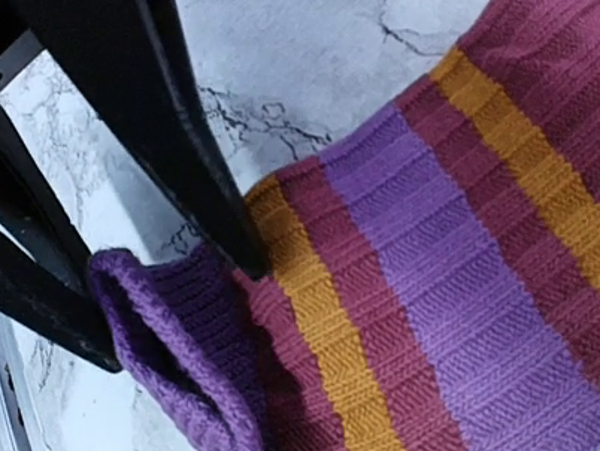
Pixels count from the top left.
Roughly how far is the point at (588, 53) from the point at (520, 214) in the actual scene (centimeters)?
My estimate is 4.0 cm.

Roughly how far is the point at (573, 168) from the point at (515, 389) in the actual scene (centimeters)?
My estimate is 4.2 cm.

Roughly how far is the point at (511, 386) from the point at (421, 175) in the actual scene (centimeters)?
My estimate is 4.6 cm.

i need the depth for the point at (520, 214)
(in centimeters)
That's 9.2 cm.

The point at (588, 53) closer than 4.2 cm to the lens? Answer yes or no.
no

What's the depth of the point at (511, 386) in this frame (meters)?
Somewhere near 0.081 m.

